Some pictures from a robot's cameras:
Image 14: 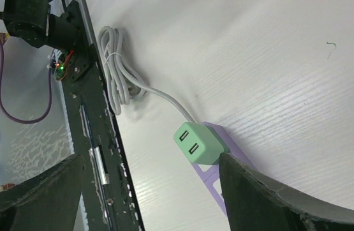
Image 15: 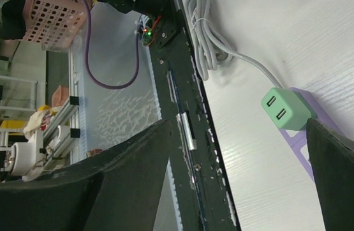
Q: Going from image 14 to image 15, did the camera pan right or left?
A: Left
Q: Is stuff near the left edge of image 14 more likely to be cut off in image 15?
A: No
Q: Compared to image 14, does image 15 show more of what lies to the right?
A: No
